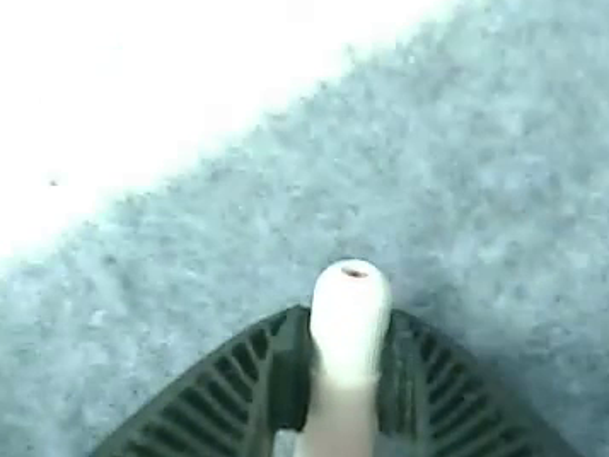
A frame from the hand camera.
Query: From this vantage point, how far off is the surface at (521, 249) (millimeters)? Tell me briefly.
Result: Roughly 127 millimeters.
Query: From this vantage point, how far off is the surface at (476, 60) (millimeters)? Tell me briefly.
Result: Roughly 120 millimeters.
Query: From this vantage point, how far off is the surface at (502, 174) (millimeters)? Tell me briefly.
Result: Roughly 124 millimeters.
Query: From this vantage point, how far off is the surface at (309, 314) (millimeters)? Tell me briefly.
Result: Roughly 129 millimeters.
Query: From this vantage point, how far off is the surface at (297, 203) (millimeters)? Tell me briefly.
Result: Roughly 136 millimeters.
Query: From this vantage point, how far off is the surface at (224, 290) (millimeters)? Tell me briefly.
Result: Roughly 146 millimeters.
Query: Work out how far the surface at (464, 106) is from the camera's viewpoint. Measure in millimeters. Tell me briefly.
Result: Somewhere near 123 millimeters.
